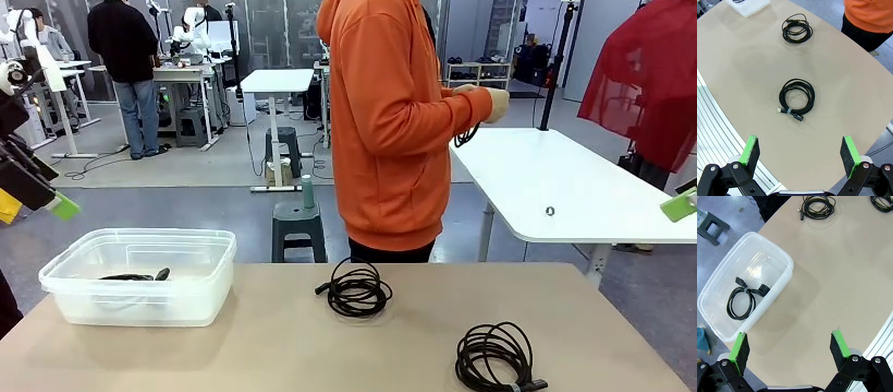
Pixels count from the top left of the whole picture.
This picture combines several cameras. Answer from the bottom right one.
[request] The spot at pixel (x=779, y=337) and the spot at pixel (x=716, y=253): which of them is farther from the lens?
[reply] Between the spot at pixel (x=779, y=337) and the spot at pixel (x=716, y=253), the more distant from the lens is the spot at pixel (x=716, y=253).
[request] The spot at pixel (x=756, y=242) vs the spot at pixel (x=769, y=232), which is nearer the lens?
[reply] Checking the spot at pixel (x=756, y=242) against the spot at pixel (x=769, y=232), the one with less depth is the spot at pixel (x=756, y=242).
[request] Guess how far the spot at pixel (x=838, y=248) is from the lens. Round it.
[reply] The depth at the spot at pixel (x=838, y=248) is 0.50 meters.
